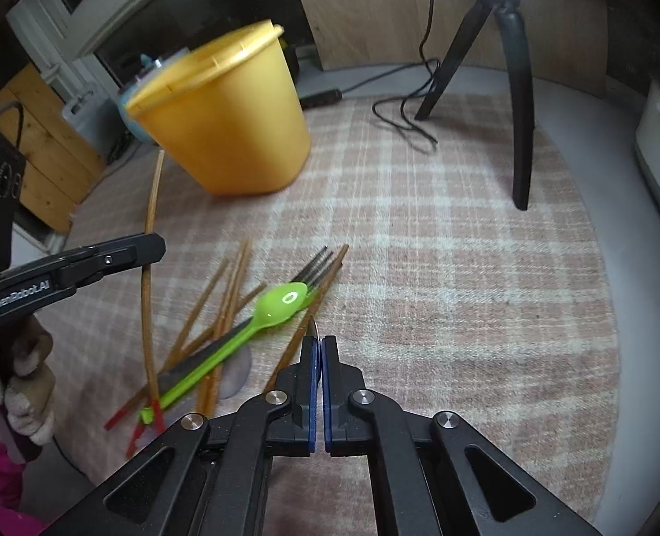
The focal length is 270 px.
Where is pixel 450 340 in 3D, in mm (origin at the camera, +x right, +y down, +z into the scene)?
(75, 45, 153)

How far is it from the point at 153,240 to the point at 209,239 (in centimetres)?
10.8

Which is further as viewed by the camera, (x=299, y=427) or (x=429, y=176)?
(x=429, y=176)

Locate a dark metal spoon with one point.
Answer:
(313, 327)

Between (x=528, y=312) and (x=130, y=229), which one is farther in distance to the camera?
(x=130, y=229)

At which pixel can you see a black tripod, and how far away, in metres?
(520, 113), 0.137 metres

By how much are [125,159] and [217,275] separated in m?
0.52

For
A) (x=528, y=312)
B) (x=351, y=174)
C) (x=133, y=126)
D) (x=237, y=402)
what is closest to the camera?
(x=528, y=312)

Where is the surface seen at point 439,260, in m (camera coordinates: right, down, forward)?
(0.077, -0.005, 0.179)

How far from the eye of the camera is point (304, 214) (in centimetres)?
22.8

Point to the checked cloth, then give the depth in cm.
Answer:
[456,267], 17.3 cm

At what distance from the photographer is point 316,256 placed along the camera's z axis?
20.4 cm

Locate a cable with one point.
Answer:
(408, 122)

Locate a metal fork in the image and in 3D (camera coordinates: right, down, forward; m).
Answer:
(320,263), at (-0.007, -0.003, 0.200)

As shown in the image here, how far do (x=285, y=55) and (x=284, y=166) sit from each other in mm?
238

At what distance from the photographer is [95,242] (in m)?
0.33

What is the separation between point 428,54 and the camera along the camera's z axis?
1.031 feet

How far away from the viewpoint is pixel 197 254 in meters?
0.24

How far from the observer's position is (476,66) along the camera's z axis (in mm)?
304

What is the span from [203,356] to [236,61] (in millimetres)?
205

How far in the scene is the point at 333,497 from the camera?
123mm

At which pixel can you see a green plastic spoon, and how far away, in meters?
(276, 309), 0.174 meters

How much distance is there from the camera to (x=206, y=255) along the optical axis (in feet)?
0.78
